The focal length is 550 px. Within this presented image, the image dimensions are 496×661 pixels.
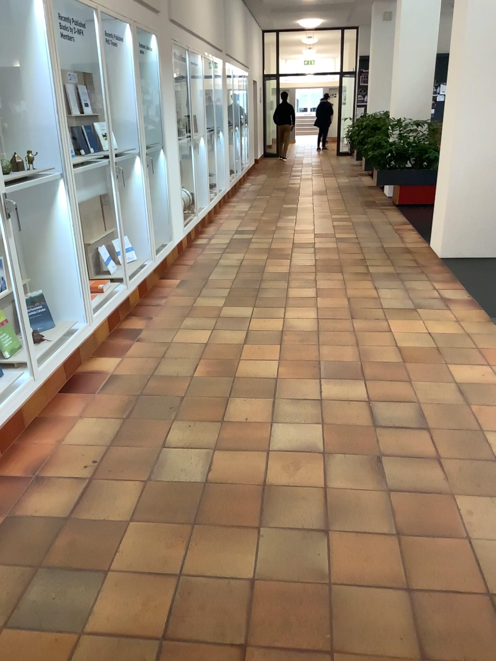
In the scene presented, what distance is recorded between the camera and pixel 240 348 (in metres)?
3.64

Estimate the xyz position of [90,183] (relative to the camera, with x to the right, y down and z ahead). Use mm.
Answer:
(-1291, -1155, 4543)

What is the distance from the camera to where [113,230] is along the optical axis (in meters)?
4.89

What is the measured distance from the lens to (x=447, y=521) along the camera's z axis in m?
2.07

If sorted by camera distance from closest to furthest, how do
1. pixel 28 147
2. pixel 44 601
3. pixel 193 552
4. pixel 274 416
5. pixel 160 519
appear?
1. pixel 44 601
2. pixel 193 552
3. pixel 160 519
4. pixel 274 416
5. pixel 28 147

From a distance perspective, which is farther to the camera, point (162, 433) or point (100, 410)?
point (100, 410)

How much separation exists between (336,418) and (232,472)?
671 millimetres

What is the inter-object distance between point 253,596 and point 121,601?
0.42m

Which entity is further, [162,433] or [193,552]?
[162,433]

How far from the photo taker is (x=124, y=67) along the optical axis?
177 inches

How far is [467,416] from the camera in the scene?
2.78 metres

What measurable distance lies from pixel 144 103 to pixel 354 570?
4.19 m

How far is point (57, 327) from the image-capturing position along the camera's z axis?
343 centimetres

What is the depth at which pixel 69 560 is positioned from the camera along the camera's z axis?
6.36 feet

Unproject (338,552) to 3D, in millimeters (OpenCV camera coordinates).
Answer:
(322, 807, 1938)

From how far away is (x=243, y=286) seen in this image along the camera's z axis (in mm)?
4824

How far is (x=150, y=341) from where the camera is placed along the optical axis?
3.78m

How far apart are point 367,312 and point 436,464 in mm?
1918

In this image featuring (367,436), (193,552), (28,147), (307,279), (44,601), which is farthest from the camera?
(307,279)

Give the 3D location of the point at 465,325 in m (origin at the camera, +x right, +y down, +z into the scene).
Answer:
(1.55, 0.01, 3.92)

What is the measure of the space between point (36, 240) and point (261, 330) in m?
1.64

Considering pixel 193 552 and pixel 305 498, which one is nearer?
pixel 193 552

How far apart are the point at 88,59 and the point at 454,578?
171 inches
